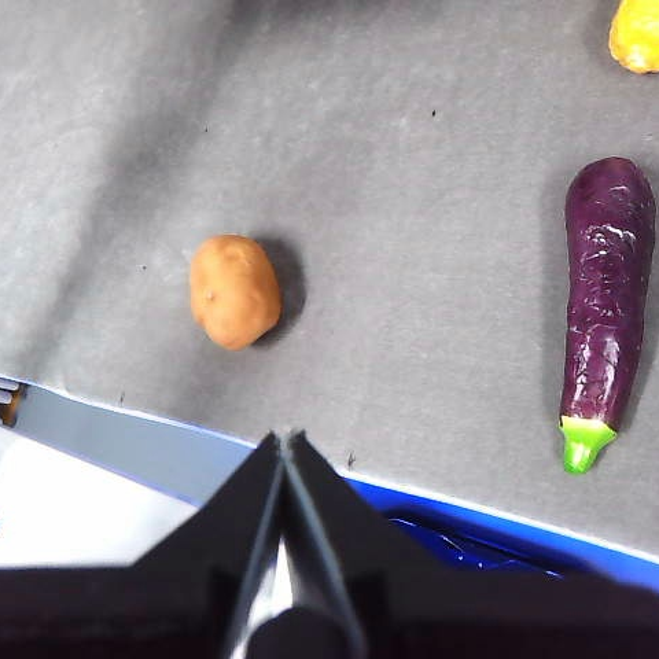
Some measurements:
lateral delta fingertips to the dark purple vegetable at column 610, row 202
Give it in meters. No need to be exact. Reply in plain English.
Centering the tool tip on the dark purple vegetable at column 610, row 202 calls for a sideways translation of 0.16 m right.
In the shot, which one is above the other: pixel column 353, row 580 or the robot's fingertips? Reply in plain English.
In the shot, the robot's fingertips are above pixel column 353, row 580.
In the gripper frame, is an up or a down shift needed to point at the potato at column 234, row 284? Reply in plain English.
For pointing at the potato at column 234, row 284, the required vertical shift in gripper coordinates is down.
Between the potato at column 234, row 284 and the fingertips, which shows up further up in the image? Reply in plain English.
In the image, the potato at column 234, row 284 appears further up.
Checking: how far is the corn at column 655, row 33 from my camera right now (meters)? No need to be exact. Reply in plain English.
As far as I can tell, the corn at column 655, row 33 is 0.34 m from the camera.
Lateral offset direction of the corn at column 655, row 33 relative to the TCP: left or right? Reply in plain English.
With respect to the fingers, the corn at column 655, row 33 is located on the right.
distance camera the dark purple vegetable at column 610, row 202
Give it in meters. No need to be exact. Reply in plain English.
The dark purple vegetable at column 610, row 202 appears at a camera distance of 0.32 m.
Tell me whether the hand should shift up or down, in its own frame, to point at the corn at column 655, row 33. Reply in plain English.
To aim directly at the corn at column 655, row 33, the end effector must shift, in its own frame, up.
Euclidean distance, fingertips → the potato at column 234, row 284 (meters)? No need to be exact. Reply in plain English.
Measured from the fingertips, the potato at column 234, row 284 is 0.30 m away.
